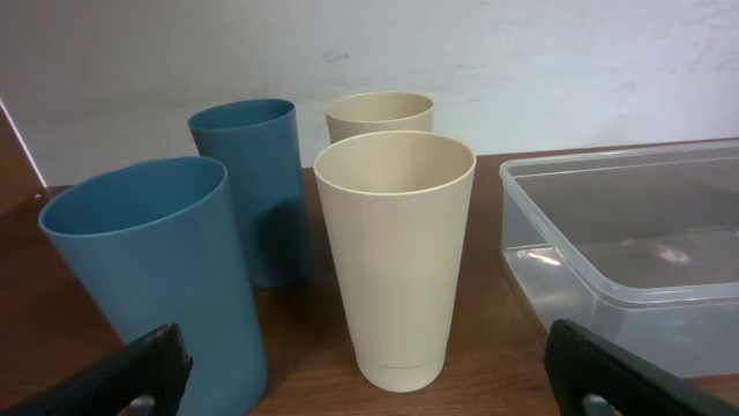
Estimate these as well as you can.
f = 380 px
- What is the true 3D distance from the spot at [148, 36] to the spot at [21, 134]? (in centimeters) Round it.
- I'd say 28 cm.
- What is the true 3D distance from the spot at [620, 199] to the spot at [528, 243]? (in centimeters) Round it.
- I'd say 14 cm.
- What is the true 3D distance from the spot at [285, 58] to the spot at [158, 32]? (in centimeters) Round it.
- I'd say 18 cm.
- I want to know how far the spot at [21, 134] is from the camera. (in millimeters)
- Depth: 590 mm.
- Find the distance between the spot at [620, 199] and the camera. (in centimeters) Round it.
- About 38 cm from the camera.
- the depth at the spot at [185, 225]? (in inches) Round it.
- That's 7 in.
